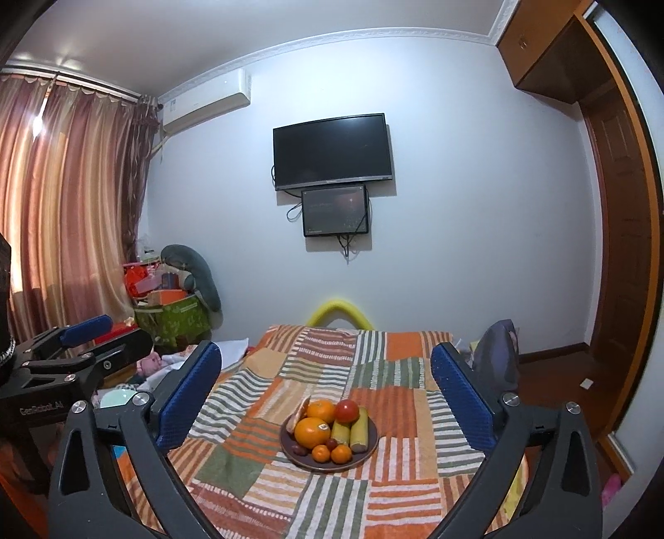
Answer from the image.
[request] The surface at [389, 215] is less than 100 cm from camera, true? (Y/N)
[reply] N
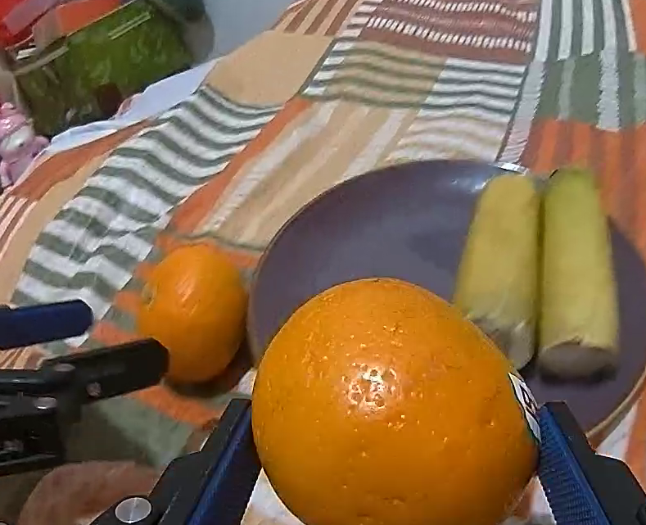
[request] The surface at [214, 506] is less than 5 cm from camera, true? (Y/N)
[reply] N
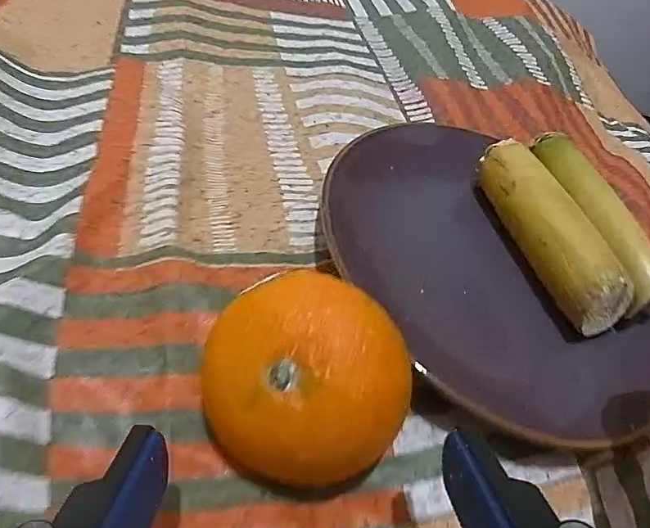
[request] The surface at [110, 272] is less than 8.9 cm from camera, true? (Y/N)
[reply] N
